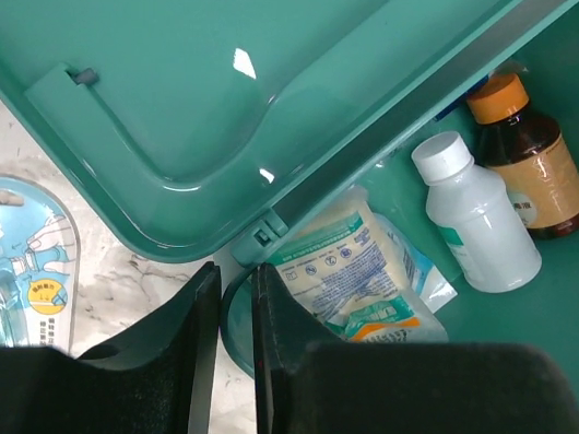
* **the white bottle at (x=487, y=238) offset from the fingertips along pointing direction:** 6.2 centimeters
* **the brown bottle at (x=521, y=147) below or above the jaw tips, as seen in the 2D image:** above
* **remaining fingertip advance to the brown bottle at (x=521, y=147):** 10.0 centimeters
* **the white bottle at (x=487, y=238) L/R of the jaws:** right
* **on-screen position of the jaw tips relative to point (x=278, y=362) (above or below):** above
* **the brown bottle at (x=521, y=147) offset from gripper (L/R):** right by 15.6 centimeters
